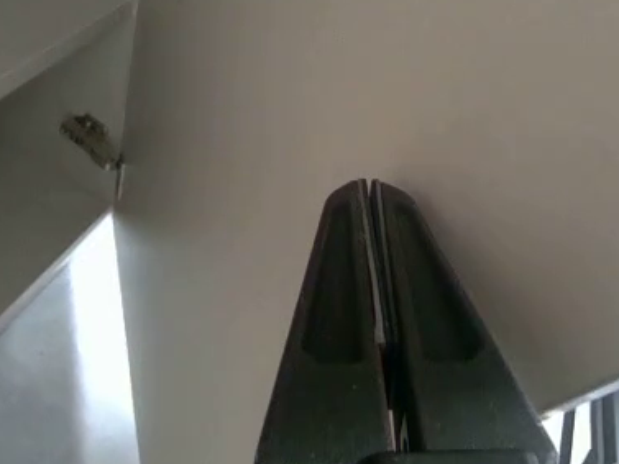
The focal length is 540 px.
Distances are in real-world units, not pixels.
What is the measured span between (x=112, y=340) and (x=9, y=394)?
123mm

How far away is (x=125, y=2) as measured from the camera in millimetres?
433

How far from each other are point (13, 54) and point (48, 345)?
394mm

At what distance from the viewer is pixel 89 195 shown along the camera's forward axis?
629 millimetres

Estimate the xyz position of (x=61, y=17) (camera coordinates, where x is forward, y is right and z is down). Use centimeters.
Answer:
(39.4, -18.0, -15.7)

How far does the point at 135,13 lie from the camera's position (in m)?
0.45

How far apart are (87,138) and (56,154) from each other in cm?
7.9

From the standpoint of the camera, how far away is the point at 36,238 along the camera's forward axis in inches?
22.69

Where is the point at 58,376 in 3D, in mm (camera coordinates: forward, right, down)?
(625, -287, 166)

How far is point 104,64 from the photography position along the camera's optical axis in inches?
19.49

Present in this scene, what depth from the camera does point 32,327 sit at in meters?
0.64

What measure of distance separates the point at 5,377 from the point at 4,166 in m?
0.24

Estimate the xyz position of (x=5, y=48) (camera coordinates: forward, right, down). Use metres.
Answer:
(0.354, -0.198, -0.120)

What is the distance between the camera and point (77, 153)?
0.59m

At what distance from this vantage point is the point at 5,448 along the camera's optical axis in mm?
569

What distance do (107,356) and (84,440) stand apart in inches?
3.85

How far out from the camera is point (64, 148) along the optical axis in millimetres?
597

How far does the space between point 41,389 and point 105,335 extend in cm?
9.2
